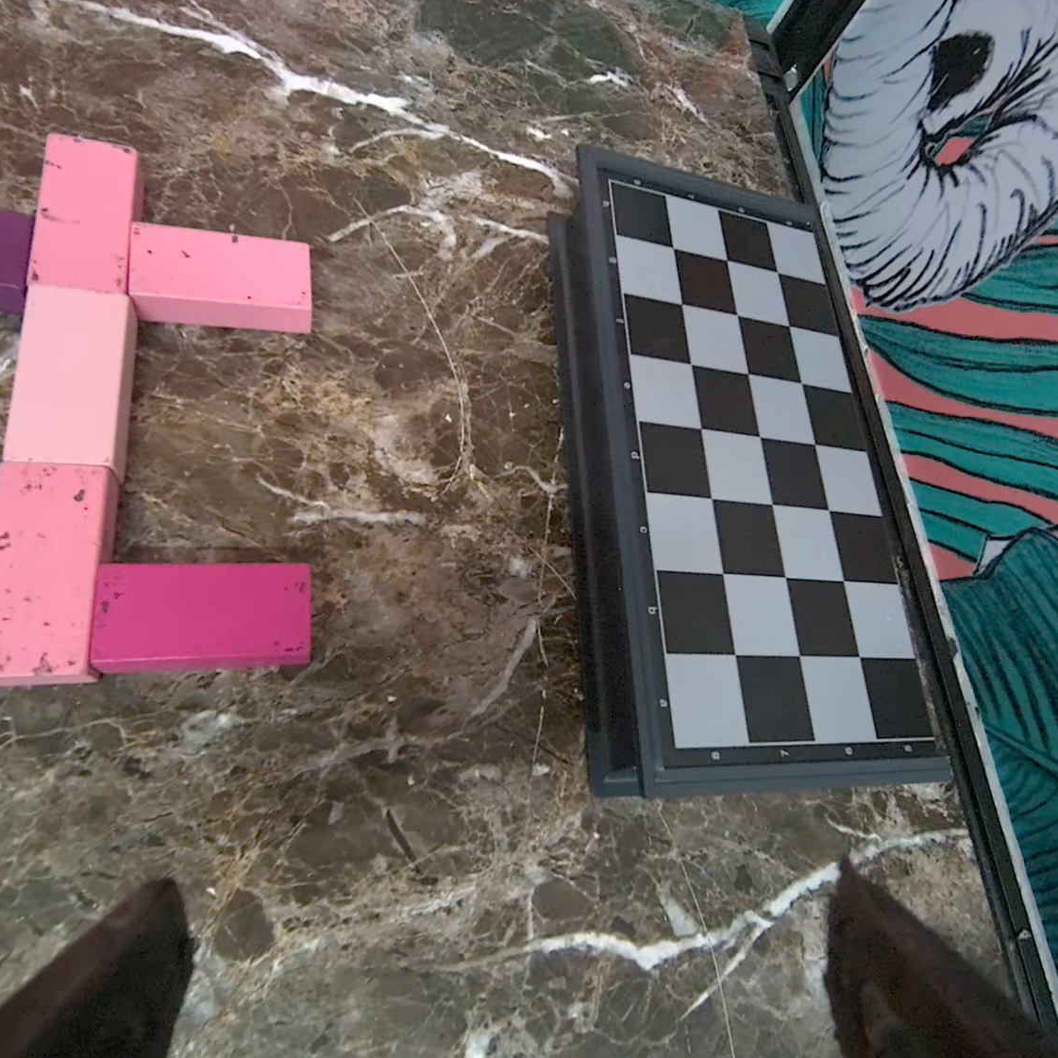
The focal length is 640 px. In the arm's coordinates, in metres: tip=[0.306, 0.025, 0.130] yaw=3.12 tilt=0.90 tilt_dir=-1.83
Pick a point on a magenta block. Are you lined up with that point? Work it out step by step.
Magenta block: pixel (180, 618)
Where the gripper would land if lowered vertically: (397, 870)
Error right in the image ≈ -0.072 m
Error up in the image ≈ 0.064 m
Image right, in the arm's axes = (cos(yaw), sin(yaw)) = (cos(3.12), sin(3.12)) = (-1.000, 0.022)
Image up, in the arm's axes = (-sin(yaw), cos(yaw)) = (-0.022, -1.000)
Move = error right × image right + error up × image up = -0.072 × (-1.000, 0.022) + 0.064 × (-0.022, -1.000) = (0.071, -0.066) m
Goal = tip + move = (0.306, 0.025) + (0.071, -0.066) = (0.377, -0.041) m
Length of the move = √(0.071² + (-0.066)²) = 0.097 m
Lined up (within 0.02 m)? 0.097 ≥ 0.02, so no
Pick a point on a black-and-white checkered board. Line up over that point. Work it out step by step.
Black-and-white checkered board: pixel (790, 665)
Where the gripper would land if lowered vertically: (397, 870)
Error right in the image ≈ 0.131 m
Error up in the image ≈ 0.063 m
Image right, in the arm's axes = (cos(yaw), sin(yaw)) = (cos(3.12), sin(3.12)) = (-1.000, 0.022)
Image up, in the arm's axes = (-sin(yaw), cos(yaw)) = (-0.022, -1.000)
Move = error right × image right + error up × image up = 0.131 × (-1.000, 0.022) + 0.063 × (-0.022, -1.000) = (-0.132, -0.060) m
Goal = tip + move = (0.306, 0.025) + (-0.132, -0.060) = (0.174, -0.035) m
Length of the move = √((-0.132)² + (-0.060)²) = 0.145 m
Lined up before moving (within 0.02 m)? 0.145 ≥ 0.02, so no
